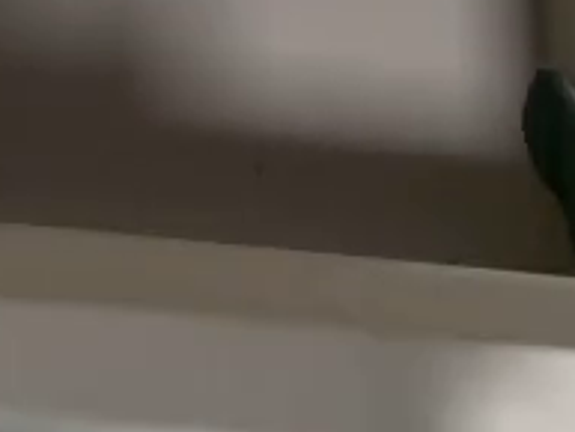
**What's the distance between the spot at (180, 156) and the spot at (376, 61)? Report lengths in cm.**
8.6 cm

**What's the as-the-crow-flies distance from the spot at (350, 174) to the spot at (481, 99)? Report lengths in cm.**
6.2 cm

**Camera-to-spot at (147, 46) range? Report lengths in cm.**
35.7 cm

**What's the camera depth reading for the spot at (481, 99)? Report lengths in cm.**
38.9 cm

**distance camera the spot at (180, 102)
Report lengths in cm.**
35.6 cm

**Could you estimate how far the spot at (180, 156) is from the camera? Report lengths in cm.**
35.2 cm

